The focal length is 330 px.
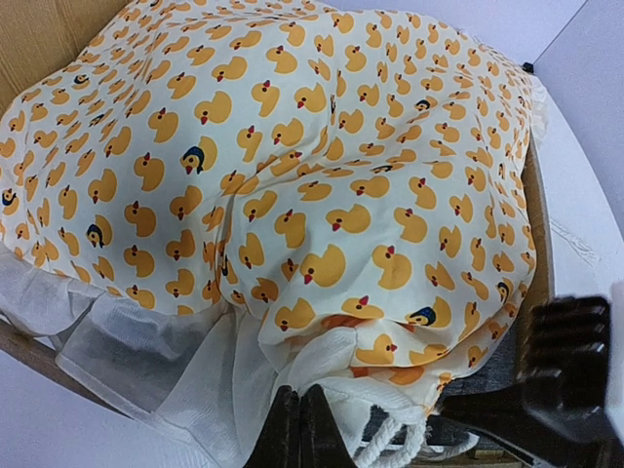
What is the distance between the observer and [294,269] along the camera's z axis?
0.120 m

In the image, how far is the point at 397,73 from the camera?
0.206 m

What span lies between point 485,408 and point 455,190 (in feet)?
0.362

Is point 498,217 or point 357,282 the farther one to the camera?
point 498,217

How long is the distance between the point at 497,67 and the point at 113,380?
0.380 m

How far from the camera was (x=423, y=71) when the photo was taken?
0.213 m

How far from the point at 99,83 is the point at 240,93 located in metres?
0.136

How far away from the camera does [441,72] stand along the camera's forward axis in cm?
21.3

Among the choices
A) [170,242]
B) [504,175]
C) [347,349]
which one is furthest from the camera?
[504,175]

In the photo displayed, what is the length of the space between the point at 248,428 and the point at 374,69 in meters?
0.208

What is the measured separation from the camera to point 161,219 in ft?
0.460

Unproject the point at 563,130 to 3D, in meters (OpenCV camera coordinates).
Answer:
(0.520, -0.198, 0.508)

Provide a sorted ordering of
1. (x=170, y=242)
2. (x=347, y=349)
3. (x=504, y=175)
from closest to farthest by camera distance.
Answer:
(x=347, y=349), (x=170, y=242), (x=504, y=175)

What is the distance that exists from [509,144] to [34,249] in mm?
333

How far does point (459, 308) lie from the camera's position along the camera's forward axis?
4.39 inches

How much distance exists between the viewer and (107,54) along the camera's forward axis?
21.3 cm

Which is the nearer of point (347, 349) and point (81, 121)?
point (347, 349)

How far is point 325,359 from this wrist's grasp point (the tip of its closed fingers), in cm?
1.6

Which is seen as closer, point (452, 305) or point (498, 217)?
point (452, 305)

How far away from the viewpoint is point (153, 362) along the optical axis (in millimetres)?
178

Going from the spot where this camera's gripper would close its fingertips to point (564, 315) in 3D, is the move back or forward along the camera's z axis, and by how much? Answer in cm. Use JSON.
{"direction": "back", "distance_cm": 2.6}

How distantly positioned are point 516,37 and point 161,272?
78.8cm

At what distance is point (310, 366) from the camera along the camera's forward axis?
0.327 ft

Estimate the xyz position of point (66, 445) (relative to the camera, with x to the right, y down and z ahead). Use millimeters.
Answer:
(-145, 132, 137)

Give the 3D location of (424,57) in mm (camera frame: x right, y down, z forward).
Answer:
(92, -131, 219)

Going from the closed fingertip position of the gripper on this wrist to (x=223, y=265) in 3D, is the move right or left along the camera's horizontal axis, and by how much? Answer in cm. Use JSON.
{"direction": "left", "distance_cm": 3.8}

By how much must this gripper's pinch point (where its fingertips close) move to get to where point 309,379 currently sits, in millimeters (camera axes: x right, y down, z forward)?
(3, -6, 3)
